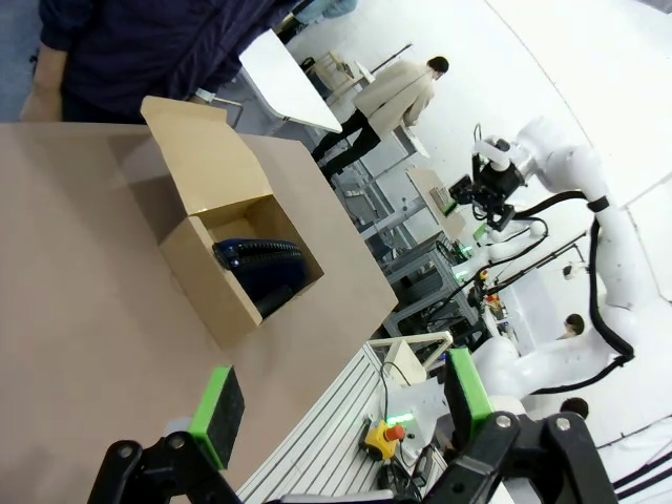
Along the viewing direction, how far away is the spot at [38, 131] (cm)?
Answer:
41.4cm
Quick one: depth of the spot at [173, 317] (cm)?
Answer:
49.6cm
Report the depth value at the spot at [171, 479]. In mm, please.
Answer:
95mm
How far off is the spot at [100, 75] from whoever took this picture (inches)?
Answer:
20.7in
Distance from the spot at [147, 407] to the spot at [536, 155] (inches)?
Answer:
32.6in
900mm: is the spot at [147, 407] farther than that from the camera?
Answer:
no
